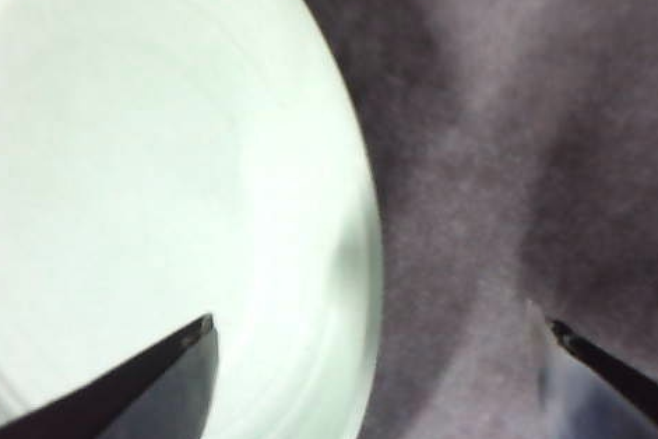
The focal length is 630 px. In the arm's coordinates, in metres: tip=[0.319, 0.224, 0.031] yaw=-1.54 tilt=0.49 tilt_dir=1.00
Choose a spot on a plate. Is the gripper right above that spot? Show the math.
Plate: at (144, 154)
Where the gripper would land: (376, 330)
Offset right in the image ≈ -0.076 m
Offset up in the image ≈ 0.035 m
Image right, in the arm's axes = (cos(yaw), sin(yaw)) = (cos(-1.54), sin(-1.54)) = (0.031, -1.000)
Image up, in the arm's axes = (-sin(yaw), cos(yaw)) = (1.000, 0.031)
Move = offset right · image right + offset up · image up = -0.076 · (0.031, -1.000) + 0.035 · (1.000, 0.031) = (0.033, 0.077) m
New position = tip + move = (0.319, 0.224) + (0.033, 0.077) = (0.352, 0.301) m
Distance to move = √(0.033² + 0.077²) = 0.084 m
Lined up (within 0.02 m)? 0.084 ≥ 0.02, so no
